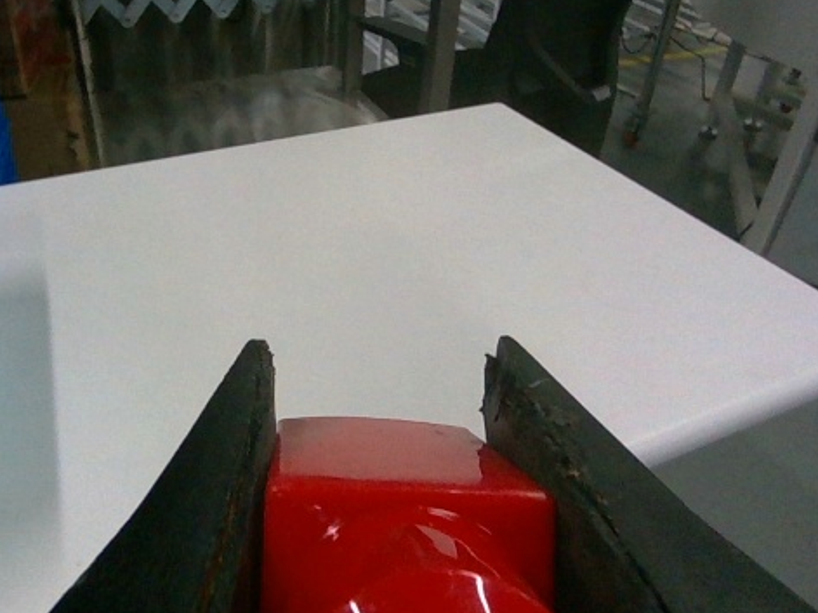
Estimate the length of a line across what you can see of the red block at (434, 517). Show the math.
Real span ≈ 3.2 cm
Opposite edges: (264, 517), (554, 517)
Span in the image = 554 - 264 = 290 px
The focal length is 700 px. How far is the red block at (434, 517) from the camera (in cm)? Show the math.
Distance from the camera = focal length · real span / span in the image = 700 · 3.2 / 290 = 7.7 cm
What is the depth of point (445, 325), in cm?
52.1
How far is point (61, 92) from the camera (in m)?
1.144
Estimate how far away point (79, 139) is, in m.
1.178
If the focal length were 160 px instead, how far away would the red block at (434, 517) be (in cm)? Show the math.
Distance from the camera = focal length · real span / span in the image = 160 · 3.2 / 290 = 1.8 cm
